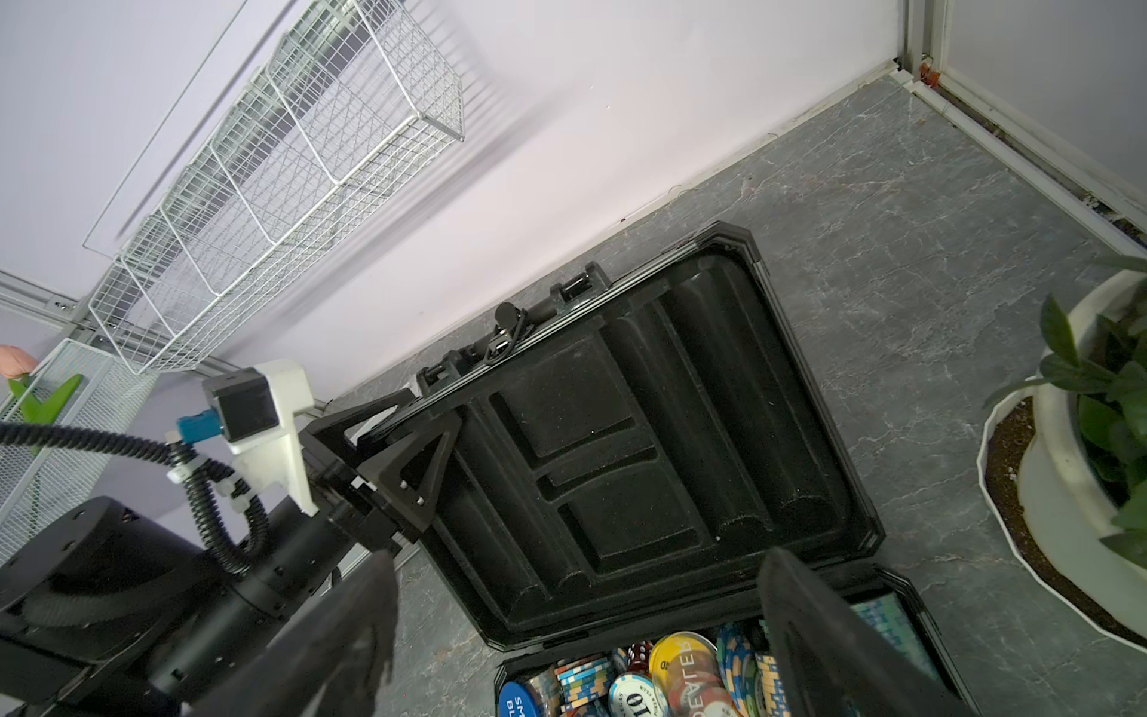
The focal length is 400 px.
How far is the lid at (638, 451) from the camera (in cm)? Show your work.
Physical size: about 26.9 cm
Endpoints: (423, 548), (810, 375)
Apparent size = sqrt((810 - 423)^2 + (548 - 375)^2) = 424 px
Depth = focal length * physical size / apparent size = 400 * 26.9 / 424 = 25.4 cm
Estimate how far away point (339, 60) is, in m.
0.417
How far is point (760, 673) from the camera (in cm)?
24.4
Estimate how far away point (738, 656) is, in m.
0.247
